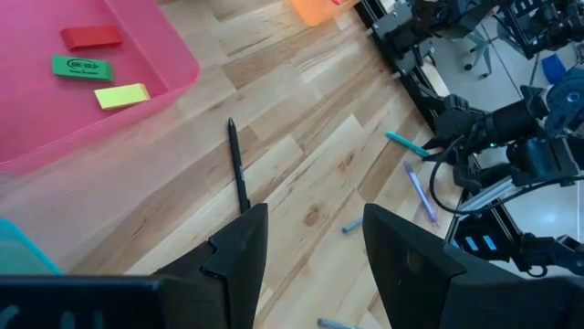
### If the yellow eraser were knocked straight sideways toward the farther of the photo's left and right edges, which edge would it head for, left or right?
Right

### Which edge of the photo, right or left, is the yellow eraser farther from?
Right

